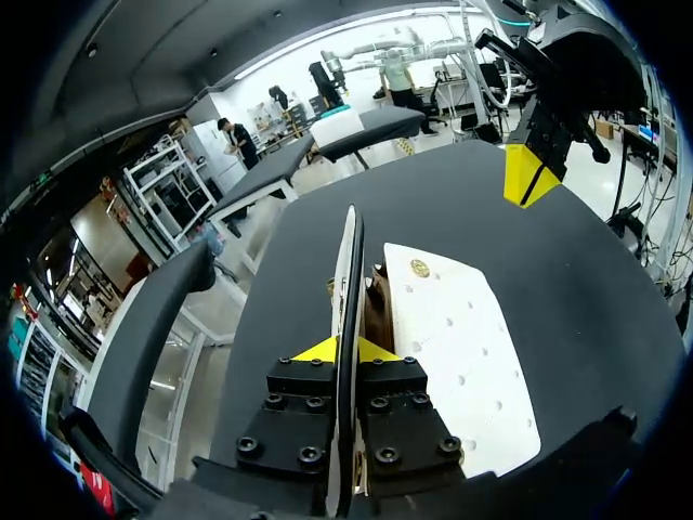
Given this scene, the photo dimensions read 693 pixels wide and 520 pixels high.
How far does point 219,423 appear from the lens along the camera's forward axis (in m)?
0.242

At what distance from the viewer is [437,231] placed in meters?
0.368

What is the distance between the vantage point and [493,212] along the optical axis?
1.113 ft

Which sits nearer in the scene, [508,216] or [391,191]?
[508,216]

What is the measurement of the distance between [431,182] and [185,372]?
5.966 ft

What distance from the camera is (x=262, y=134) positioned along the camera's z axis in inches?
203.03

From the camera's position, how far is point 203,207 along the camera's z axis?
3.320 meters

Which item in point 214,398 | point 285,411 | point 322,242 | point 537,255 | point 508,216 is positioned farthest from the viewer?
point 214,398

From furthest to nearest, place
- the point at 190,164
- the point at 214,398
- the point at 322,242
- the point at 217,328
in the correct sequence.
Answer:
the point at 190,164 > the point at 217,328 > the point at 214,398 > the point at 322,242

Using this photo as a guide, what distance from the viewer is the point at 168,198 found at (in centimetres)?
277.0

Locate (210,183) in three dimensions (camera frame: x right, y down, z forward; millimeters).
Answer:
(-2688, -1477, 3809)

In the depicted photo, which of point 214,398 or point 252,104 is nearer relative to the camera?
point 214,398

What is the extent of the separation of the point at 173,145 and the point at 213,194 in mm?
1374

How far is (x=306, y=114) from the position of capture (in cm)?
469.1

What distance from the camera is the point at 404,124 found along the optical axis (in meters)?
1.246

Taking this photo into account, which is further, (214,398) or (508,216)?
(214,398)

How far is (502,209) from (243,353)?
51.6cm

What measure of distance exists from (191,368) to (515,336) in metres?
1.819

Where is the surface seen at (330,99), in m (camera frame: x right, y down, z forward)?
(-0.312, -3.221, 3.839)

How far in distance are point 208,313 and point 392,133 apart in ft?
7.370

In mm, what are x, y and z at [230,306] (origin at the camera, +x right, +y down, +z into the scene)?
(-1068, 441, 1890)

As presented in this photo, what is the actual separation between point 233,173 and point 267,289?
5.047 m

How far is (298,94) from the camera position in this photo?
456.1 cm
